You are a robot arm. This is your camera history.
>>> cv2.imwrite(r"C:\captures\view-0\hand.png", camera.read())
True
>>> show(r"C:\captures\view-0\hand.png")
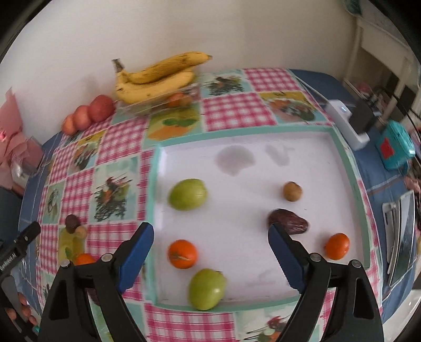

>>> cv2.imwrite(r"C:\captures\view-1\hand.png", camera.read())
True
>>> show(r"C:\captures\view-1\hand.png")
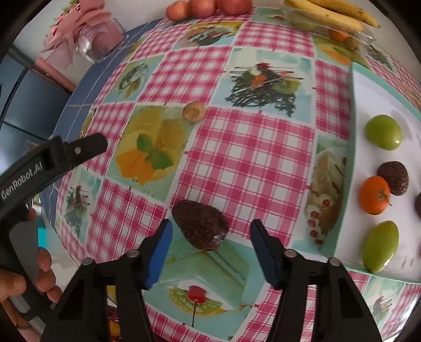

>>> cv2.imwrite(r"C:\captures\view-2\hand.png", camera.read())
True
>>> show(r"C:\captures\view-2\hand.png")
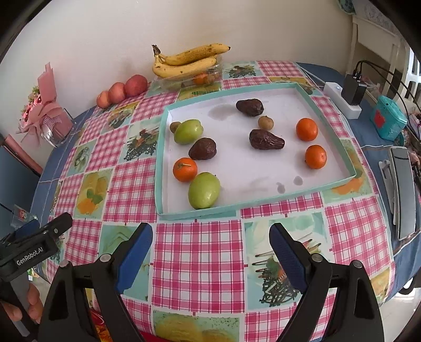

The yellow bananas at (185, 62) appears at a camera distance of 34.7 cm.
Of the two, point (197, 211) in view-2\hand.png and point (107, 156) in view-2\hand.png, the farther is point (107, 156) in view-2\hand.png.
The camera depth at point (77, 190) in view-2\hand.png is 30.1 cm.
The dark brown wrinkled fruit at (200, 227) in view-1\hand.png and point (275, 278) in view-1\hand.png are 6.8 cm apart.
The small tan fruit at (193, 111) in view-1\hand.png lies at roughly 15.4 cm from the camera.
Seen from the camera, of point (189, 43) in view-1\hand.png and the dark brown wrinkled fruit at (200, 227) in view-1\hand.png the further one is point (189, 43) in view-1\hand.png.
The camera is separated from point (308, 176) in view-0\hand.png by 20.4 cm.
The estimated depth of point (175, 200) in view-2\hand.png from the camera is 23.2 cm.
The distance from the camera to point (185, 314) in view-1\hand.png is 12.9 cm.
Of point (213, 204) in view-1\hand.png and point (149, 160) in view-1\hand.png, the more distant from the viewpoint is point (149, 160) in view-1\hand.png.
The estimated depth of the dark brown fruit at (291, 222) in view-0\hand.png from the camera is 15.8 cm.
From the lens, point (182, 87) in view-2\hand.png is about 38.9 cm away.
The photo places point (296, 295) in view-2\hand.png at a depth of 13.7 cm.
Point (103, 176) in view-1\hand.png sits 20.1 cm from the camera.
